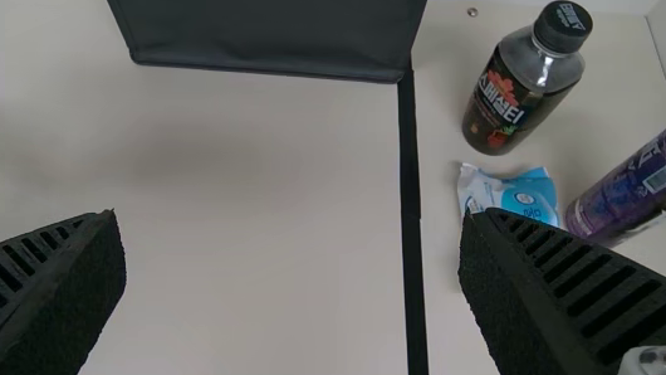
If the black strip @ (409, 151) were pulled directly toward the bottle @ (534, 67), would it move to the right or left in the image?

right

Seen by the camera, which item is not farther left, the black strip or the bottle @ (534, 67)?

the bottle

